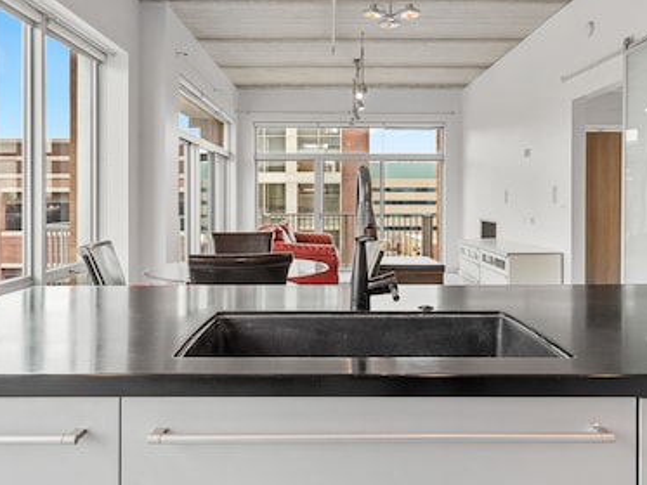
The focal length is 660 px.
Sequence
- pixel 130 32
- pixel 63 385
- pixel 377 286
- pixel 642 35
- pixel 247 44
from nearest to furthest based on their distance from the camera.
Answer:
1. pixel 63 385
2. pixel 377 286
3. pixel 642 35
4. pixel 130 32
5. pixel 247 44

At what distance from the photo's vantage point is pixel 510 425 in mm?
1010

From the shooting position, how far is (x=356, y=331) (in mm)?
1600

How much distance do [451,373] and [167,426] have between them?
443 millimetres

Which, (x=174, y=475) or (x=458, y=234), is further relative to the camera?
(x=458, y=234)

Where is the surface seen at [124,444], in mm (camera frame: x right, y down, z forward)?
(-303, 308, 1034)

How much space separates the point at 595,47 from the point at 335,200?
5775 mm

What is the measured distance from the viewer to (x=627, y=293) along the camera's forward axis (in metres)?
1.89

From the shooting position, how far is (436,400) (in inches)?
39.9

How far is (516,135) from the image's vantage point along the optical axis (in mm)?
6992

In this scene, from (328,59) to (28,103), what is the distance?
4465mm

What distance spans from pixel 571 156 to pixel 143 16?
12.3 feet

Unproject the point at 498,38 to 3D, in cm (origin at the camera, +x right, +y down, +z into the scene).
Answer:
(183, -212, 670)

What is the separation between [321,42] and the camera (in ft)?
22.8

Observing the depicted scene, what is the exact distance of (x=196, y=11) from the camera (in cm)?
580

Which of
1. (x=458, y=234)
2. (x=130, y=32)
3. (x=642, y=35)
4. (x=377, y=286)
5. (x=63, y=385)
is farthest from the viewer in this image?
(x=458, y=234)

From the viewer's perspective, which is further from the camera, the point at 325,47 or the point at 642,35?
the point at 325,47

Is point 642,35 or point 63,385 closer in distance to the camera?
point 63,385

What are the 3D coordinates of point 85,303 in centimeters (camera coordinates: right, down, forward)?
(-61, 16, 173)

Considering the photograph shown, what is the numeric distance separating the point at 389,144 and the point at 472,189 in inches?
62.1

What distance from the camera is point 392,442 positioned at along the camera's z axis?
40.0 inches

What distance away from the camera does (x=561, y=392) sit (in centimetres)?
100

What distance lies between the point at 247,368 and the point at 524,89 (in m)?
6.29
